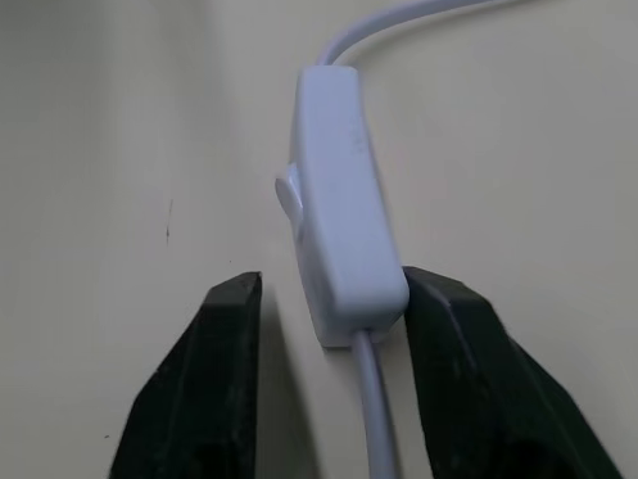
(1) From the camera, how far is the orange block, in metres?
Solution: I can't answer that: there isn't an orange block in the photo.
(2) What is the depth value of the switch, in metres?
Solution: 0.095 metres.
